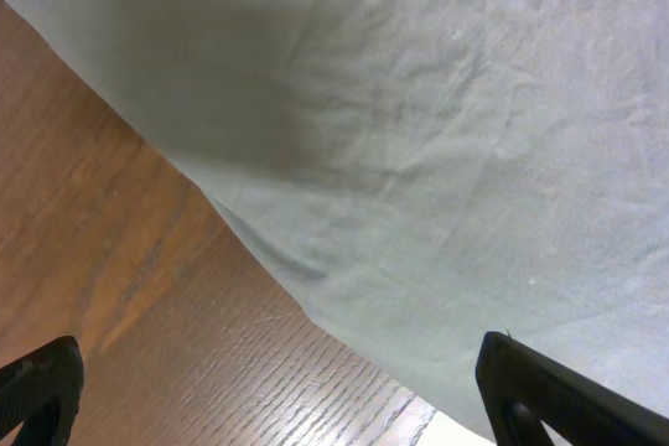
The lateral correction needed for the grey cloth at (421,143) is to the right.
Going by the hand-eye camera, the hand must shift toward the grey cloth up.
Along the camera's viewing axis, the grey cloth is 19 cm out.
